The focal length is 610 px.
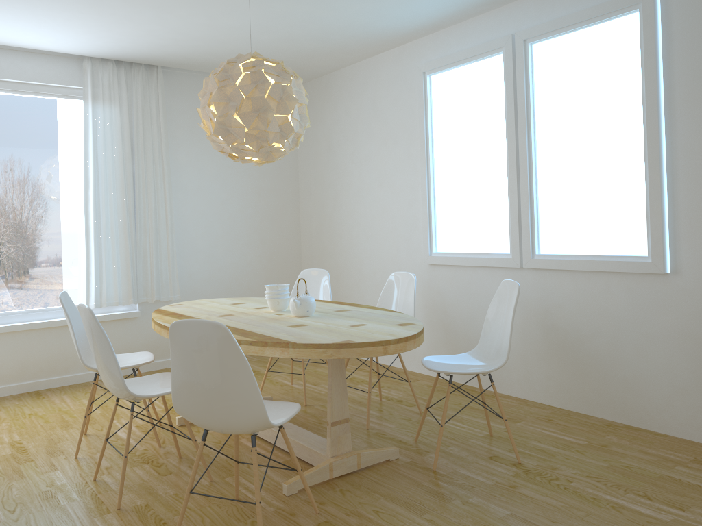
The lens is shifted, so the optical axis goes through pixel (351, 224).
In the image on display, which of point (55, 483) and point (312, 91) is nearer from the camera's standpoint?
point (55, 483)

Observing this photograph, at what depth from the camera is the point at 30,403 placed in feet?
14.6

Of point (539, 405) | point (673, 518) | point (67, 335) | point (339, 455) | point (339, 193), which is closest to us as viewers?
point (673, 518)

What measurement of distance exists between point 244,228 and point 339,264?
3.29 feet

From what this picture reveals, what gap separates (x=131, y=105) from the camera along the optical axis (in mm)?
5294

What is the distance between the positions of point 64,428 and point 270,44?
3.15 meters

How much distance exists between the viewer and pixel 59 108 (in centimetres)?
506

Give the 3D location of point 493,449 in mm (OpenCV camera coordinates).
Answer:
(759, 1201, 3237)

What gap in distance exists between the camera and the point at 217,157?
5804 mm

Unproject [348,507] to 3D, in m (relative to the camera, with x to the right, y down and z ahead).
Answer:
(-0.01, 1.23, 2.63)

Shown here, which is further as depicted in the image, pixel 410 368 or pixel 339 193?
pixel 339 193

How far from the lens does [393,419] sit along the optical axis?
12.5ft

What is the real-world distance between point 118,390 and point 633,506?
229 cm

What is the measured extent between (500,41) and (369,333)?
7.94 feet

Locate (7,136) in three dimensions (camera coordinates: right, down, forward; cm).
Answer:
(-273, -70, 483)

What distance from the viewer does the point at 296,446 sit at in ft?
10.5

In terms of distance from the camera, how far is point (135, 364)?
3549mm

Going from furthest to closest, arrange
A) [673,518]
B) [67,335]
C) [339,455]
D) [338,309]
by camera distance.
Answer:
[67,335]
[338,309]
[339,455]
[673,518]

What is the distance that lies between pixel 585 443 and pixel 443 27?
9.97ft

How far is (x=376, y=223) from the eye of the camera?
5354mm

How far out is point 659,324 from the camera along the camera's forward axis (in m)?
3.39

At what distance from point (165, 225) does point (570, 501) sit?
13.1 feet

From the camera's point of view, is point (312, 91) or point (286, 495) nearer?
point (286, 495)
